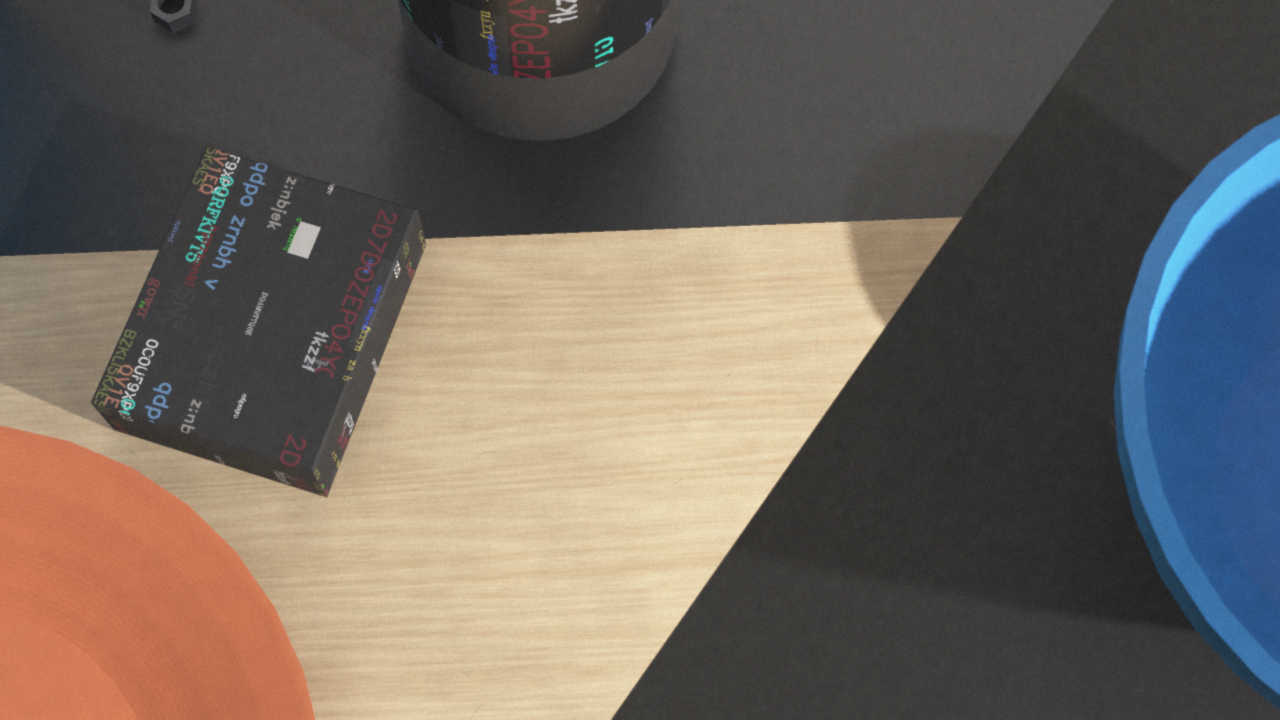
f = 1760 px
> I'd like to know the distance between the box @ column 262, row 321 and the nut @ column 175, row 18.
12.0 centimetres
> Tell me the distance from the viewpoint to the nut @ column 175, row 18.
55.9 centimetres
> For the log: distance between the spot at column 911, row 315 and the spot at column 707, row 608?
5.4 centimetres
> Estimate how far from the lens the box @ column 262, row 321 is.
50.3 centimetres
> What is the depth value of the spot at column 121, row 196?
54.5 centimetres
